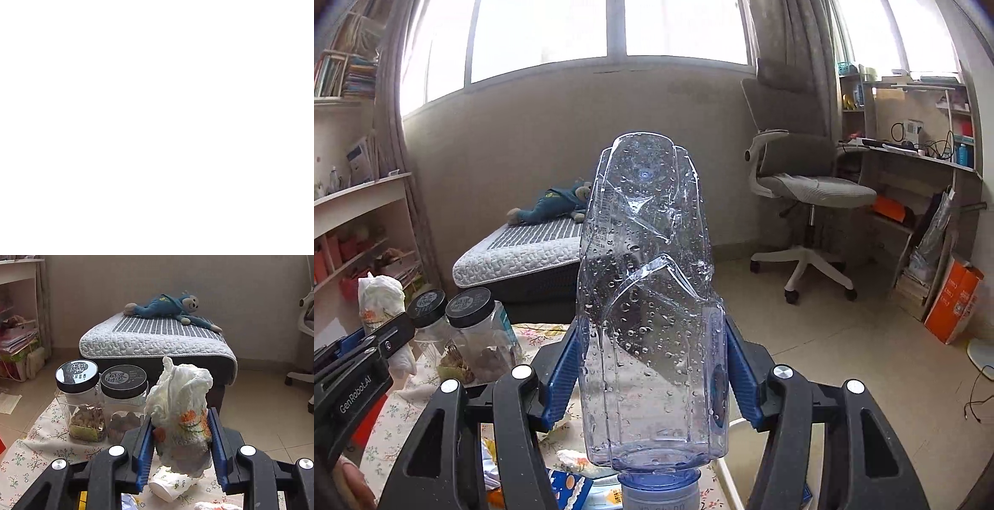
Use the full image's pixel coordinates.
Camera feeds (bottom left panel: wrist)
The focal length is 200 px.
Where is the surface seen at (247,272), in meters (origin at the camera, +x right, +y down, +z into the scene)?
(0.548, -0.685, 0.974)

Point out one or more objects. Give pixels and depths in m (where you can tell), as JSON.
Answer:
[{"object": "tipped paper cup", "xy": [171, 486], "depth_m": 0.289}, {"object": "table", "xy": [25, 461]}]

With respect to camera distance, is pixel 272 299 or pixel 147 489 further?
pixel 272 299

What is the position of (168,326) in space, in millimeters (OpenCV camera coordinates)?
(45, -229, 777)

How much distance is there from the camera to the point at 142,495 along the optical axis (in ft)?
1.043

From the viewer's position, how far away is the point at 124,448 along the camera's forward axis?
0.084 meters

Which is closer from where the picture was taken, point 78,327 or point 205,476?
point 205,476

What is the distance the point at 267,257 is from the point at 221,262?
1.083 feet

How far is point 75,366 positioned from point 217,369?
44.8 cm

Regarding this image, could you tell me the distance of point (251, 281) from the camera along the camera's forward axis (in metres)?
1.005

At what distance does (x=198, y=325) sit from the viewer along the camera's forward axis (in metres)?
0.802

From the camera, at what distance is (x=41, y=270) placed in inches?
37.57

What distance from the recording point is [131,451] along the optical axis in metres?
0.085

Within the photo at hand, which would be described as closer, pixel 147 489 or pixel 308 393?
pixel 147 489

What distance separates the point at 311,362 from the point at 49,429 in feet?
5.236

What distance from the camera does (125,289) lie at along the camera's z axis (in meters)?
1.095

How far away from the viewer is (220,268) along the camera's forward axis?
3.236 feet

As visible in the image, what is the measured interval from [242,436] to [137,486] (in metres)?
0.827
